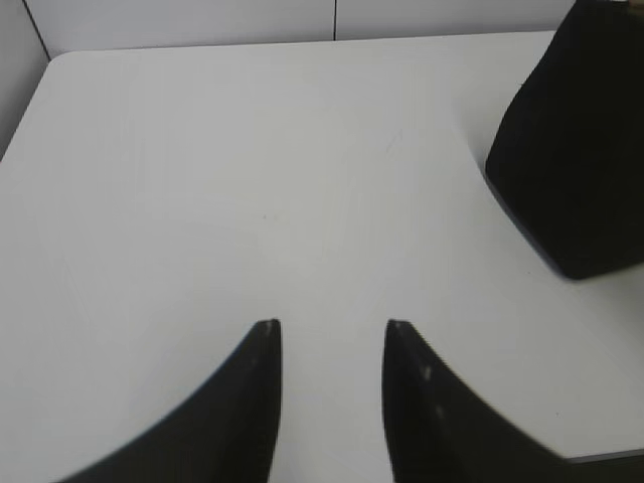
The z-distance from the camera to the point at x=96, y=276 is 35.6 centimetres.
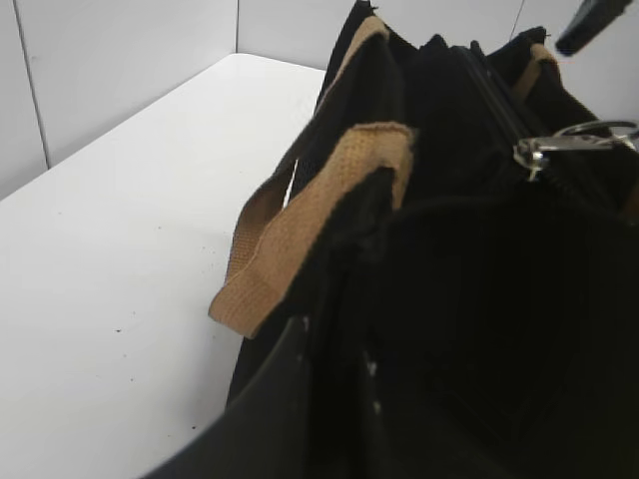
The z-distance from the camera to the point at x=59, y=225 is 36.1 centimetres.
